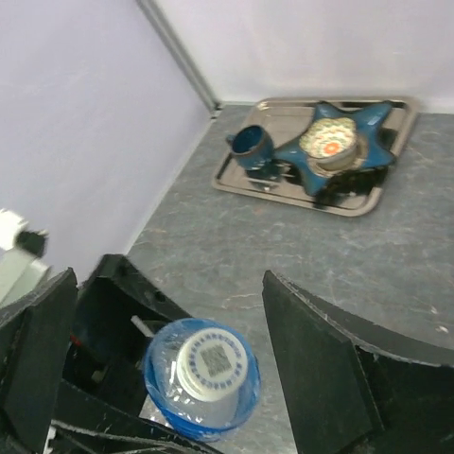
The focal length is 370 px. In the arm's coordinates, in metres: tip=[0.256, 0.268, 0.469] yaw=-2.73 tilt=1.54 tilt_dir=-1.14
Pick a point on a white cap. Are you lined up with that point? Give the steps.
White cap: pixel (212, 358)
Spot straight below the gripper: (372, 437)
Offset right in the image ≈ -0.012 m
Offset up in the image ≈ -0.013 m, after correcting for the viewing angle (in raw pixels, the point is above the landing spot)
Image right, in the arm's axes = (cos(yaw), sin(yaw)) = (cos(-2.73), sin(-2.73)) = (-0.916, -0.400)
Image up, in the arm's axes = (-sin(yaw), cos(yaw)) = (0.400, -0.916)
Move = offset right × image right + offset up × image up = -0.012 × (-0.916, -0.400) + (-0.013) × (0.400, -0.916) = (0.006, 0.017) m
New position = tip + move = (0.256, 0.268) + (0.006, 0.017) = (0.262, 0.285) m
Length of the move = √(0.006² + 0.017²) = 0.018 m
Lined up (within 0.02 m)? 0.018 < 0.02, so yes
